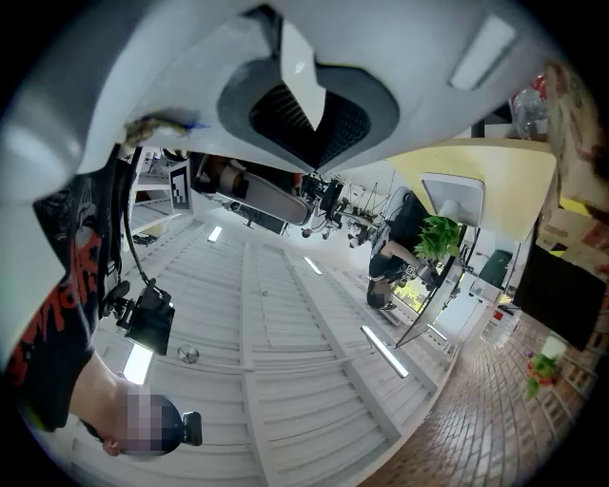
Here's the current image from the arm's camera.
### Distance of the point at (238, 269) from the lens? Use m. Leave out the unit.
3.22

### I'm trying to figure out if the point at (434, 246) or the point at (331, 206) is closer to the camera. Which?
point at (434, 246)

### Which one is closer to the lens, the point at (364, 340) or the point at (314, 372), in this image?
point at (314, 372)

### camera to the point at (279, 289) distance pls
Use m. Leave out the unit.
3.32

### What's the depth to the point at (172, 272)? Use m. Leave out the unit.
2.01

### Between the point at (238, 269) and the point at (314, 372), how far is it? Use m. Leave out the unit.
2.62

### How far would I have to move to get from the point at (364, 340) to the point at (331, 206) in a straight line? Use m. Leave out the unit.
3.13

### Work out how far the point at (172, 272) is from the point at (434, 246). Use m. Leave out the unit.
3.28

